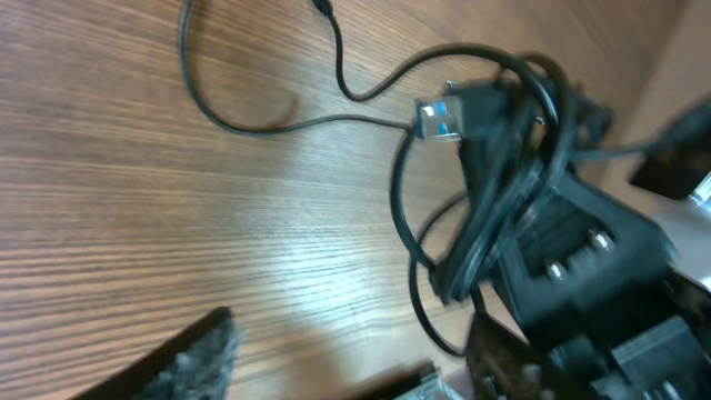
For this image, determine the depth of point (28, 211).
Close to 16.9 centimetres.
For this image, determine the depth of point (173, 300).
Close to 23.3 centimetres.
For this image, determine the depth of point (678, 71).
Close to 61.4 centimetres.
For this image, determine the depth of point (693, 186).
Close to 15.5 centimetres.
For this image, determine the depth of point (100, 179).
Close to 18.2 centimetres.
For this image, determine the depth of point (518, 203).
Close to 13.7 centimetres.
